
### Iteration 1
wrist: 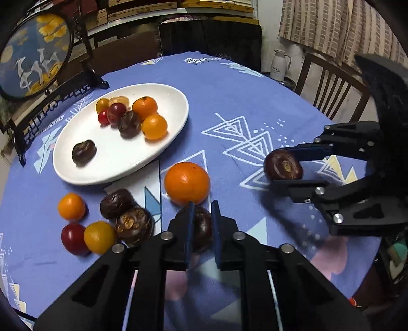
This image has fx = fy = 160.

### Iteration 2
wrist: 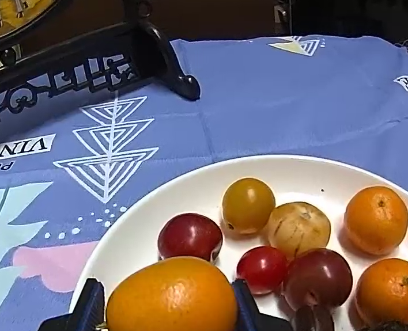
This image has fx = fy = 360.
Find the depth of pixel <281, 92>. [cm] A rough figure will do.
43 centimeters or so.
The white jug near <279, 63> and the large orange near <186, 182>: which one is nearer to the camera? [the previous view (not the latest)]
The nearer one is the large orange.
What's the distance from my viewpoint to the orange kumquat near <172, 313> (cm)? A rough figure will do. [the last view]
The orange kumquat near <172, 313> sits about 9 centimeters away.
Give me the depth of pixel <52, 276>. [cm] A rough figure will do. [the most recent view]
Roughly 22 centimeters.
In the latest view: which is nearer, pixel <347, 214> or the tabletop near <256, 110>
Pixel <347, 214> is nearer the lens.
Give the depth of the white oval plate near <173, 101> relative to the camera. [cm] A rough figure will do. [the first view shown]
Its depth is about 26 centimeters.
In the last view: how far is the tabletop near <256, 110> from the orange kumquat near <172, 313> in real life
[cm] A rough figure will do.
roughly 33 centimeters
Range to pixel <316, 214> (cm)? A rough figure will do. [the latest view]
About 21 centimeters.
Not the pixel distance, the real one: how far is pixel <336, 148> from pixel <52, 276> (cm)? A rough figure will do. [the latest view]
I'd say 28 centimeters.
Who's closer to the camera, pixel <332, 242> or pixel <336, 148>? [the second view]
The nearer one is pixel <332, 242>.
